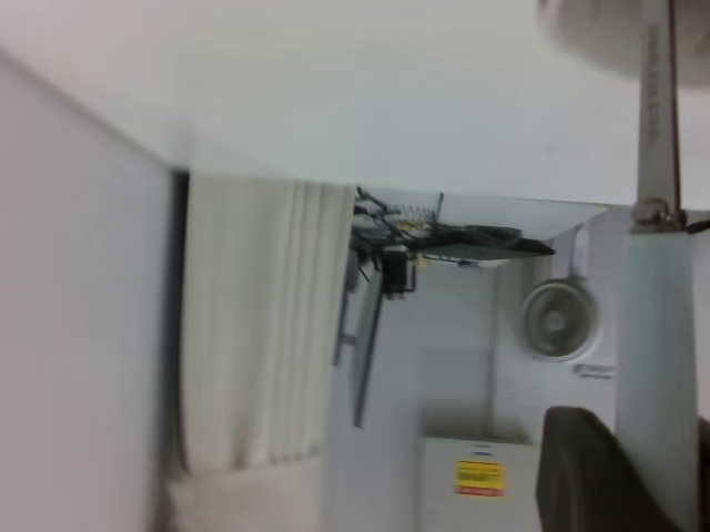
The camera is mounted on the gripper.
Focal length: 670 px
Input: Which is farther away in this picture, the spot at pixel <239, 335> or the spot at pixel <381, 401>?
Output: spot at pixel <381, 401>
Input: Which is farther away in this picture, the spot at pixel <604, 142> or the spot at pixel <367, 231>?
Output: spot at pixel <367, 231>
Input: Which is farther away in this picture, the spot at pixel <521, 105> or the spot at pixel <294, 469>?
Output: spot at pixel <294, 469>
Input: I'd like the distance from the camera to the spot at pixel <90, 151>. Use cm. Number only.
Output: 56.5
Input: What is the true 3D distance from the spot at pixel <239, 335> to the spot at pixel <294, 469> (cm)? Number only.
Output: 18.3
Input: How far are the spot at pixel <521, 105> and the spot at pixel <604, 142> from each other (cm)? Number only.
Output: 10.6
